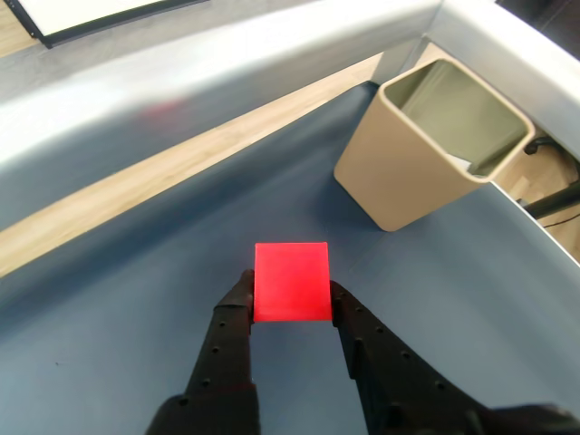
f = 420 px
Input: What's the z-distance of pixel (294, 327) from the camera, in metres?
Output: approx. 0.233 metres
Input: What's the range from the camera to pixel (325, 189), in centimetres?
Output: approx. 29.4 centimetres
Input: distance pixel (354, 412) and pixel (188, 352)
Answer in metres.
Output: approx. 0.101 metres
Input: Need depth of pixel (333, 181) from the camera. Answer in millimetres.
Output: approx. 299 millimetres
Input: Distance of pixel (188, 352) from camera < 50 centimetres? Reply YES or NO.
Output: YES
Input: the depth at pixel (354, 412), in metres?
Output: approx. 0.210 metres
